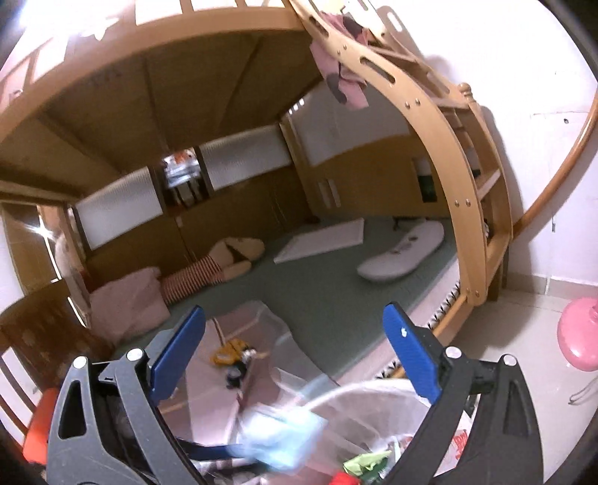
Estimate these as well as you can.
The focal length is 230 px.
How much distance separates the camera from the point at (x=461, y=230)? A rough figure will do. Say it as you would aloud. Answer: four hundred fifty-six millimetres
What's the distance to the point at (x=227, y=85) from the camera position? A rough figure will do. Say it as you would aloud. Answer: eight hundred seventy millimetres
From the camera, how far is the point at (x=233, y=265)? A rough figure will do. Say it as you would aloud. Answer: one thousand two hundred eighty-three millimetres
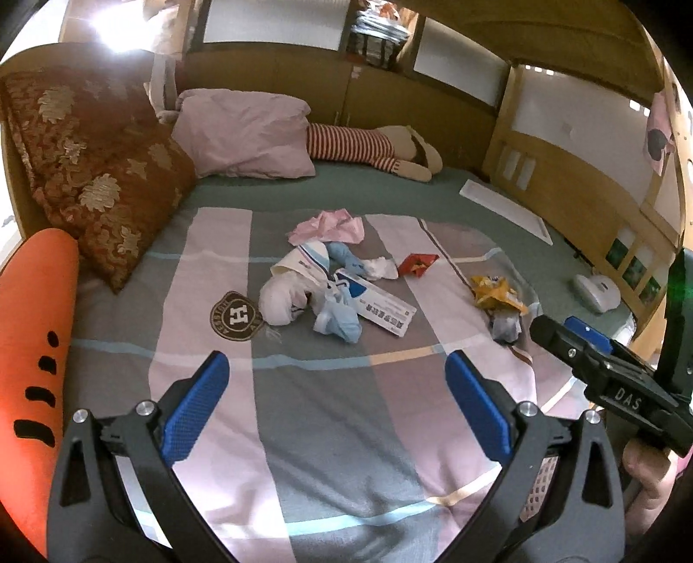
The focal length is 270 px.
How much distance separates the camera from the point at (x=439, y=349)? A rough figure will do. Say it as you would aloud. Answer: three hundred sixty-six millimetres
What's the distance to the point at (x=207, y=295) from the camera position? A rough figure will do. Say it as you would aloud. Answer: three hundred fifty-nine millimetres
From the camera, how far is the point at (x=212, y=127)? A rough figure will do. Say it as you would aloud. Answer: six hundred sixty millimetres
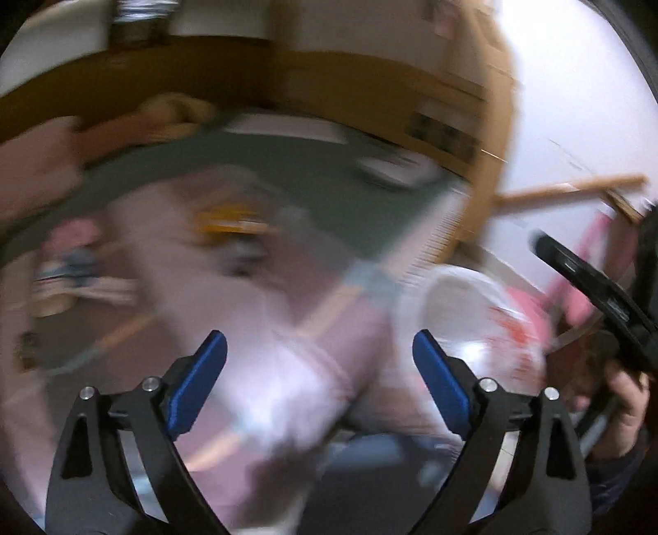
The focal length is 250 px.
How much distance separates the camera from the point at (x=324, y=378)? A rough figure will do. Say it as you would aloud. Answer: two hundred ninety-eight millimetres
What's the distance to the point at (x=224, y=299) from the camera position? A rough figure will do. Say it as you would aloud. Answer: three hundred fifty-three millimetres
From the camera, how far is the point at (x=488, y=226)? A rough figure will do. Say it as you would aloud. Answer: one thousand ninety-seven millimetres
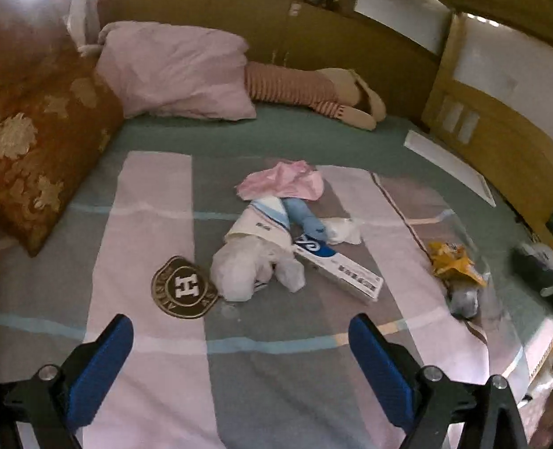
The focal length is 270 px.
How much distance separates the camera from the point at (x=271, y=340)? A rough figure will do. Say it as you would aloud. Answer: two hundred seventy-three millimetres
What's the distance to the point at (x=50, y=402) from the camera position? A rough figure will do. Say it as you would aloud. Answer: forty-one millimetres
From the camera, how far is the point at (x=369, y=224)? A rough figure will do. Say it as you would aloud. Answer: four hundred ninety-three millimetres
